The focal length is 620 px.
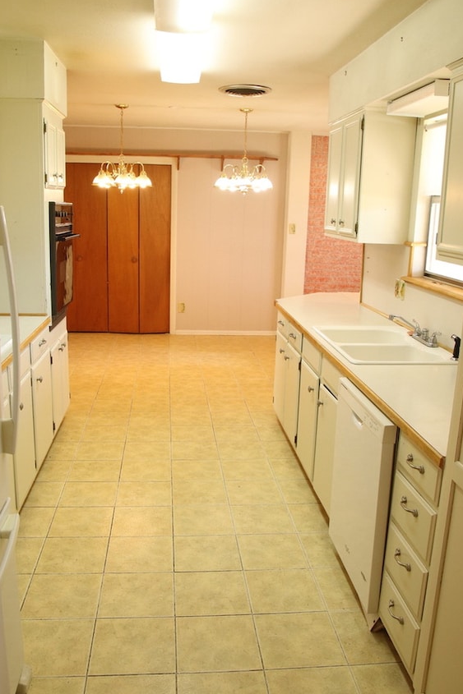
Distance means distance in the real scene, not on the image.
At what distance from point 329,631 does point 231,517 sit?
38.7 inches

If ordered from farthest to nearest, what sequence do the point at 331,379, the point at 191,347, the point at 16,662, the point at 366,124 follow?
the point at 191,347, the point at 366,124, the point at 331,379, the point at 16,662

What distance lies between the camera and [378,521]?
2.24 m

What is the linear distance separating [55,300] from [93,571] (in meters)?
2.00

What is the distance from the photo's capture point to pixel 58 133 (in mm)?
4368

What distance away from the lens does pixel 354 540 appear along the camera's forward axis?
2.51 meters

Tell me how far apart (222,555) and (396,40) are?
105 inches

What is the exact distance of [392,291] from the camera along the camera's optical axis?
160 inches

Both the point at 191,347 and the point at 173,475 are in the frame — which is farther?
the point at 191,347

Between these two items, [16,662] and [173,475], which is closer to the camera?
[16,662]

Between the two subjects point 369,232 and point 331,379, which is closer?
point 331,379

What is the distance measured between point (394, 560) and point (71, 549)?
5.04ft

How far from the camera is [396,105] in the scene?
3315 mm

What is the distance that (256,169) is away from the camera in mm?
6231

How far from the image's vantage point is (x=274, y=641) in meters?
2.31

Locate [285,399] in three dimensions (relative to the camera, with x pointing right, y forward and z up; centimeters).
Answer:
(38, 428, -37)

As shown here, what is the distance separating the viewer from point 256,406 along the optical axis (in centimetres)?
509

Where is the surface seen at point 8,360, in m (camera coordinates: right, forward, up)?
(-1.00, 2.76, -0.06)

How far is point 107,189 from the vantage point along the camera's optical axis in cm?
736

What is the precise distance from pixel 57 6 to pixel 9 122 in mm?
1010

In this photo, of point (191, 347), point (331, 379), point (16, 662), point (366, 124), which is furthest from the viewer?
point (191, 347)

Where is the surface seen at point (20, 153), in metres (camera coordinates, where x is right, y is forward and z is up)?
(-1.31, 3.81, 1.21)

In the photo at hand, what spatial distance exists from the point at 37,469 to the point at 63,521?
51 cm
